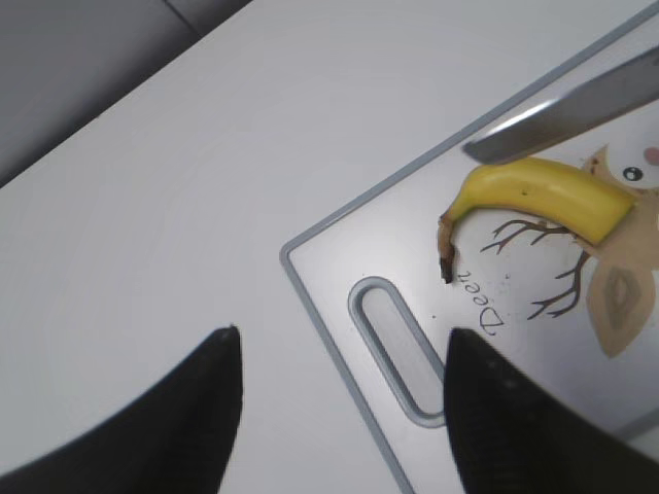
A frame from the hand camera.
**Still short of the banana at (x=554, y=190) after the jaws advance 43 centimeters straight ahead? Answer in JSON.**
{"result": false}

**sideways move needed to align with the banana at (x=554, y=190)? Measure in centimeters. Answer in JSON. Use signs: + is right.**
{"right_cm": 13.2}

